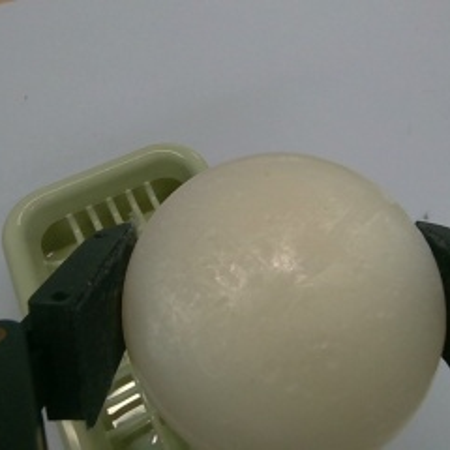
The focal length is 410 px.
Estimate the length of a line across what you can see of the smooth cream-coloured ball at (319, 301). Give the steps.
Actual size: about 6.1 cm
Endpoints: (124, 301), (443, 301)
Apparent size = 443 - 124 = 319 px
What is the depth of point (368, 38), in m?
0.255
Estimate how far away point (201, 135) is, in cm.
21.6
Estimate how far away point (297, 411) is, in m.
0.066
